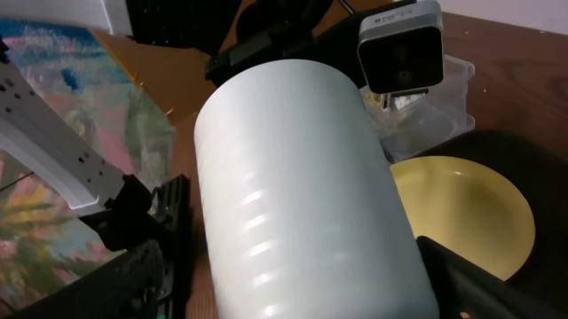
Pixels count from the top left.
How far does the plate at pixel (466, 206) sit from the gripper fingertips in centimeters? Format: JSON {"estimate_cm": 32.6}
